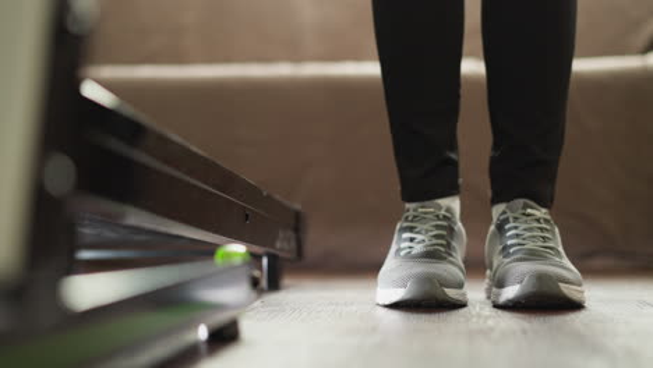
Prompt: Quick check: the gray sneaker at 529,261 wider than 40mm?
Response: Yes

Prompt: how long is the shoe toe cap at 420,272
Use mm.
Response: Roughly 87mm

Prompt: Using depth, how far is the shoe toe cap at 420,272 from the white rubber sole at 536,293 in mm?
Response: Roughly 116mm

